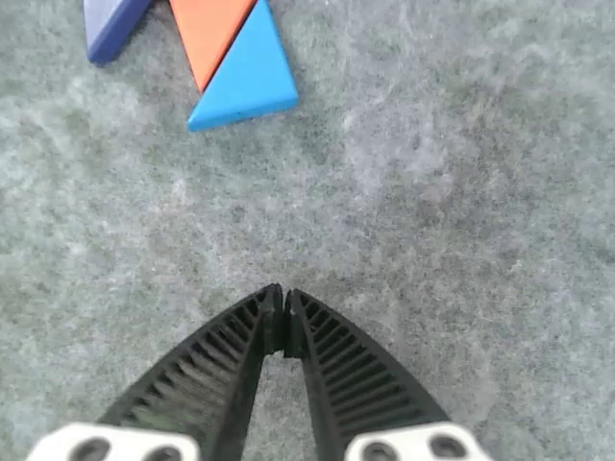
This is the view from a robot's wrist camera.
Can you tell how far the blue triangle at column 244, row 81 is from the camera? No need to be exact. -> 13 centimetres.
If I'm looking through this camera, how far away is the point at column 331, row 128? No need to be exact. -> 14 centimetres.
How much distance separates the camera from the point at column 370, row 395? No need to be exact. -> 9 centimetres.
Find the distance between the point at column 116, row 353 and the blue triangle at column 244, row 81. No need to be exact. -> 9 centimetres.
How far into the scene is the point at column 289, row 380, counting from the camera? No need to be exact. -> 13 centimetres.
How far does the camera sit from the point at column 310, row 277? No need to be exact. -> 14 centimetres.
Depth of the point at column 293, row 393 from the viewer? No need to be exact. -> 13 centimetres.
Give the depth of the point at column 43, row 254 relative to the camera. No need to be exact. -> 13 centimetres.
